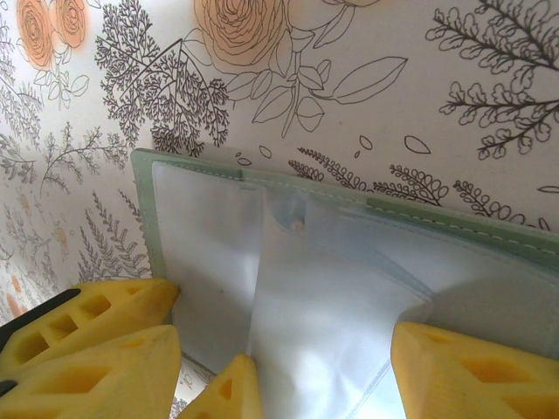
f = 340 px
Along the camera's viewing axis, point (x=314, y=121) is 0.099 m out.
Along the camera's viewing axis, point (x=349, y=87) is 0.090 m out.
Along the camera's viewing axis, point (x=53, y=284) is 0.275 m out.
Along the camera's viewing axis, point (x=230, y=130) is 0.118 m out.
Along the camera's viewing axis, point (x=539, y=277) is 0.072 m out.
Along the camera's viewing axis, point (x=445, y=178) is 0.082 m out.
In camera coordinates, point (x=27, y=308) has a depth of 0.344 m.
